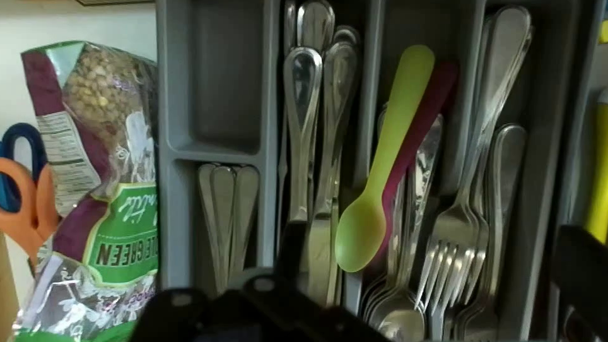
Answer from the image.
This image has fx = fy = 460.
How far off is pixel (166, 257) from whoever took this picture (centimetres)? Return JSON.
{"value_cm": 32.5}
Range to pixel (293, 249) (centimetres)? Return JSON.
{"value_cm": 13.5}
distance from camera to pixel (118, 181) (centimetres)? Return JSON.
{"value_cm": 28.1}
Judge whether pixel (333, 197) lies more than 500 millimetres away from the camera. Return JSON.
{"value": false}
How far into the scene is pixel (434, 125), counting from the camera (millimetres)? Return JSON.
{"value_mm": 310}
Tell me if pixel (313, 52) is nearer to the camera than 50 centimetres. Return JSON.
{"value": true}
